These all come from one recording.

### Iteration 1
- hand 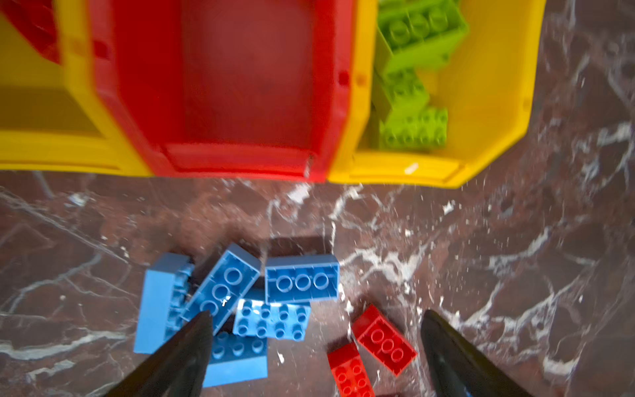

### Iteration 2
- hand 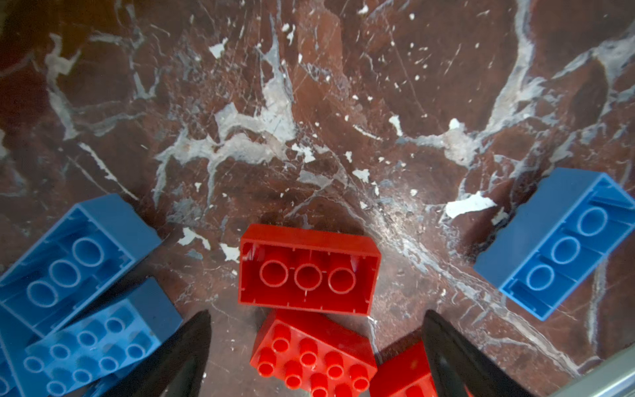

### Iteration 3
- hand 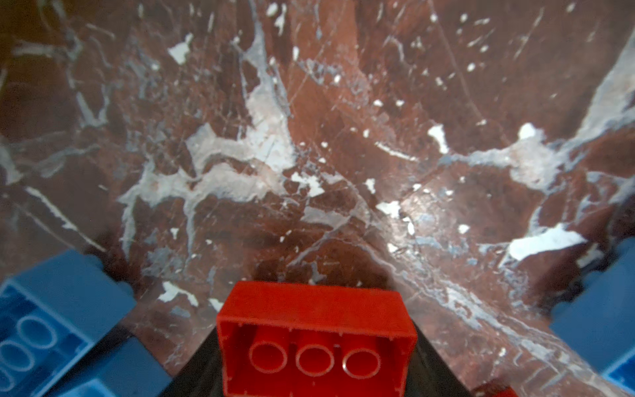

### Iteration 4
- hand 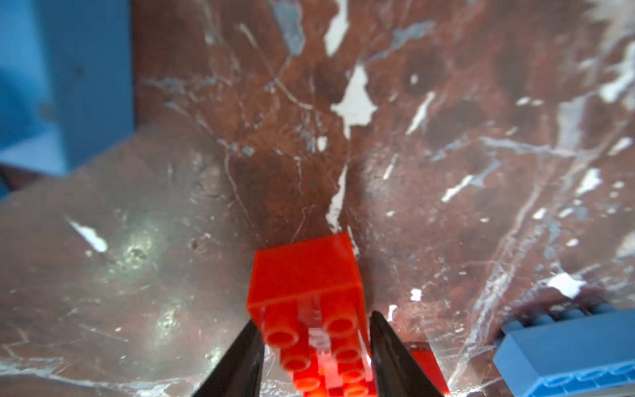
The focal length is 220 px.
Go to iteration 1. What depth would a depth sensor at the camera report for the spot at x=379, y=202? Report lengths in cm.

22.0 cm.

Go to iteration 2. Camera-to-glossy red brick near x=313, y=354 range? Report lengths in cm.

11.2 cm.

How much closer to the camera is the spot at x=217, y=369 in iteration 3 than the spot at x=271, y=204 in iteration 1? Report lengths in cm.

12.9 cm.

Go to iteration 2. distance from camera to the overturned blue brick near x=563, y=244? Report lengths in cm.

10.7 cm.

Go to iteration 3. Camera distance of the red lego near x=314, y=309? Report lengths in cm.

7.3 cm.

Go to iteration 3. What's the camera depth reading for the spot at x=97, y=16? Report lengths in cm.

7.0 cm.

